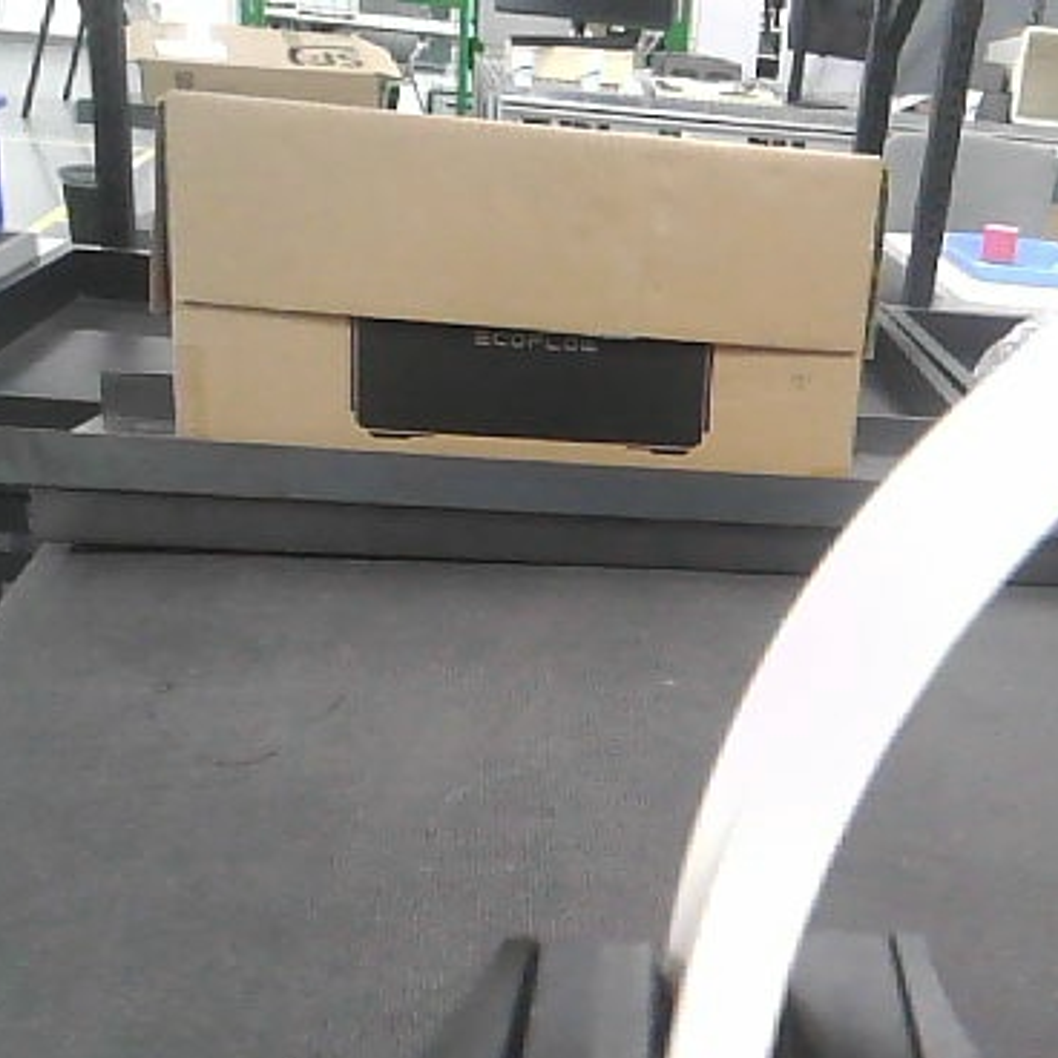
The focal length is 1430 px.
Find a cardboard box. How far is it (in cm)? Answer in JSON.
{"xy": [452, 286], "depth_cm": 96.6}
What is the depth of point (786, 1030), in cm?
9.5
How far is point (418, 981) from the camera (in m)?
0.605
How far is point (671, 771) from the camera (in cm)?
78.0
